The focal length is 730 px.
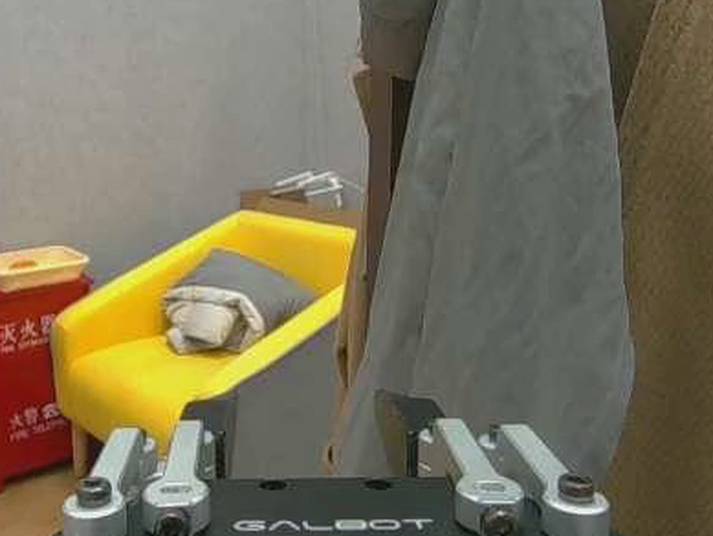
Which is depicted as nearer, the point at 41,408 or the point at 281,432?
the point at 281,432

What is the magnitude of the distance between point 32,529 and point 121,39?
1441 millimetres

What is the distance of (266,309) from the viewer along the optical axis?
1876 mm

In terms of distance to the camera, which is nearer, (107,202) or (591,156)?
(591,156)

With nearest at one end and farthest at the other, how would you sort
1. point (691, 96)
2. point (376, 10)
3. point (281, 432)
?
point (691, 96), point (376, 10), point (281, 432)

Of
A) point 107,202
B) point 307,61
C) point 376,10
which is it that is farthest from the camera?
point 307,61

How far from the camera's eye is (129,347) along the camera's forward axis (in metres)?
1.95

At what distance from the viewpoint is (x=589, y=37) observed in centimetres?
32.2

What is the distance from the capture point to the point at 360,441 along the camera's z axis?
1.373 ft

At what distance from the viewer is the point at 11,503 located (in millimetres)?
1843

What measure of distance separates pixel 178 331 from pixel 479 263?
5.584ft

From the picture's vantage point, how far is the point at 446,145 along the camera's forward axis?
14.16 inches

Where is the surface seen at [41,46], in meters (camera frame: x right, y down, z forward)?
(-0.912, -0.642, 1.983)

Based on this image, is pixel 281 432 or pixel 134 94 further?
pixel 134 94

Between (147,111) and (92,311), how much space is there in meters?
0.74

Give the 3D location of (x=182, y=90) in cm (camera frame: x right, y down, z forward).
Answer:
(-58.4, -59.5, 236.0)

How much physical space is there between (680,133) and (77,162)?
203.8 centimetres

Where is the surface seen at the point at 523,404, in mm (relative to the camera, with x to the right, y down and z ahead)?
(71, 59, 323)

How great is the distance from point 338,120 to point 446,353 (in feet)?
7.97

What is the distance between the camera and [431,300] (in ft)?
1.16

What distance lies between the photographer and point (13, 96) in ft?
6.39

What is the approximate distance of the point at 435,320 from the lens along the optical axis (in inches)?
13.71

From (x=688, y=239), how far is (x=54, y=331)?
5.869 feet
